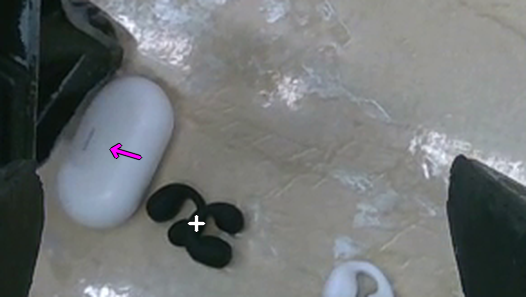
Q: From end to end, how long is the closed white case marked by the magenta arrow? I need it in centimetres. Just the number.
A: 6.6
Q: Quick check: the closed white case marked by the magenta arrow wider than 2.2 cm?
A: Yes.
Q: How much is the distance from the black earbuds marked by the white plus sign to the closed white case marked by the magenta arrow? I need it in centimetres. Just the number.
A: 4.6
